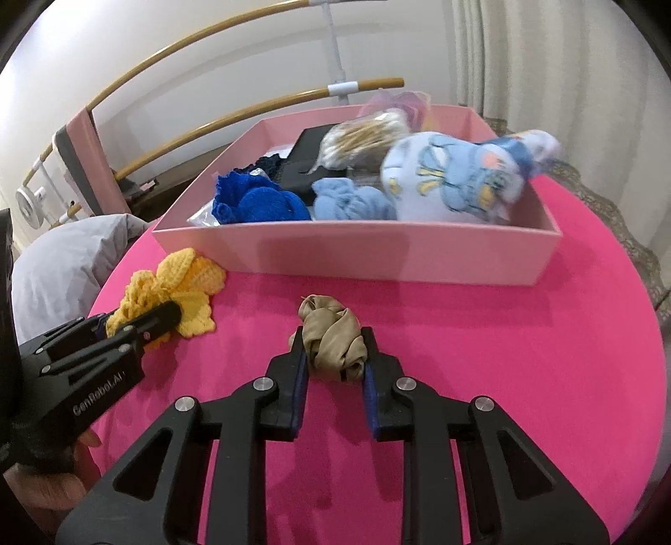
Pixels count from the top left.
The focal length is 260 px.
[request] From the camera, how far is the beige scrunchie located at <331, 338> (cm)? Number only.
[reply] 9.9
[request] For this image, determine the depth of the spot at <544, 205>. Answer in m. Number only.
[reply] 0.117
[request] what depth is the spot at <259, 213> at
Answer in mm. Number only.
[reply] 166
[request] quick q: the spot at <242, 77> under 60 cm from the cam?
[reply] No.
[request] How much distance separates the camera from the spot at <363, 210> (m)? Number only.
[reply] 0.158
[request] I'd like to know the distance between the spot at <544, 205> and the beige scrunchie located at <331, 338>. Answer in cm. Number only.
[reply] 14.9
